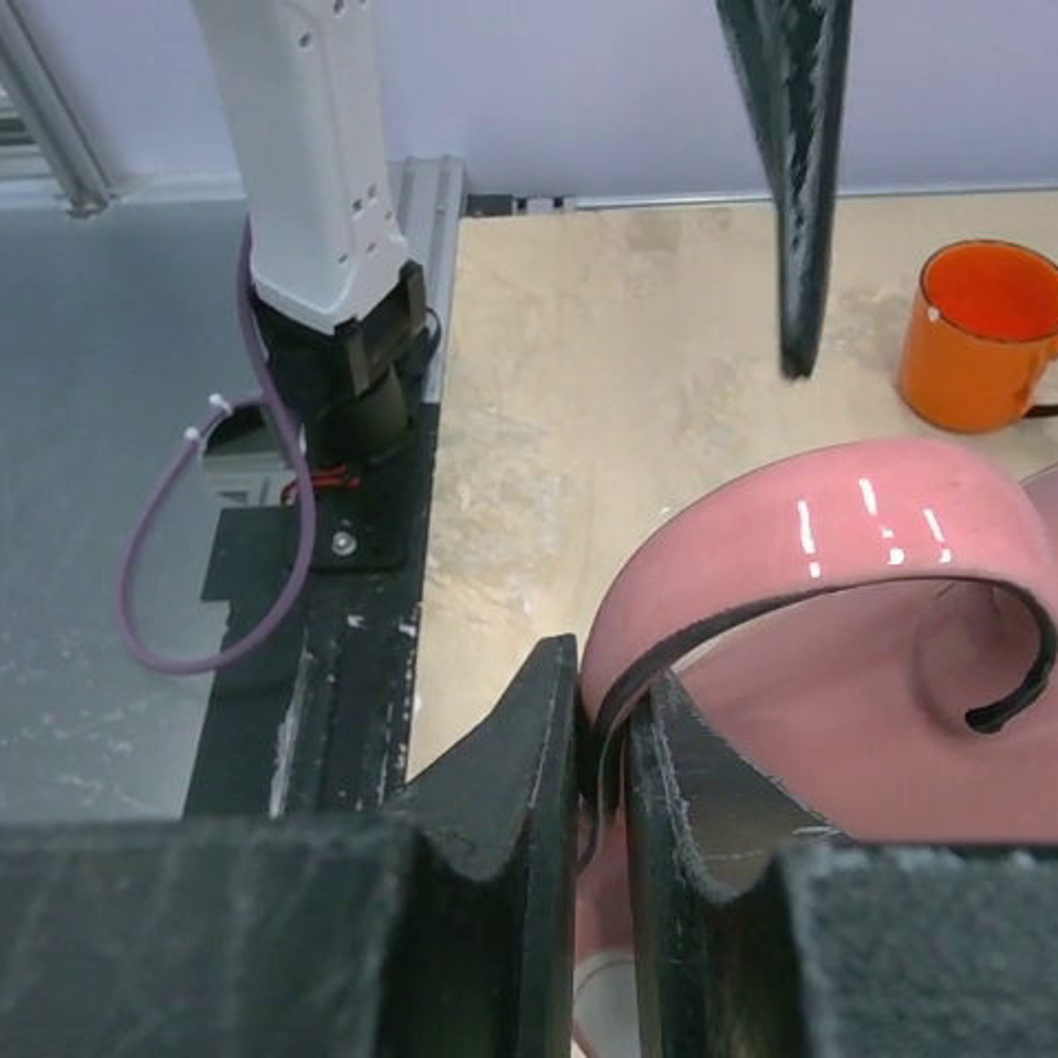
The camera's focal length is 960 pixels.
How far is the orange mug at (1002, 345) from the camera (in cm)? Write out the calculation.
Actual span ≈ 11.0 cm
Endpoints: (1002, 243), (1002, 426)
Span in the image = 426 - 243 = 183 px
Depth = focal length * actual span / span in the image = 960 * 11.0 / 183 = 57.7 cm
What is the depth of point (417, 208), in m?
0.74
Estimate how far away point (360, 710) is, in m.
0.51
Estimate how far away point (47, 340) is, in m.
0.68
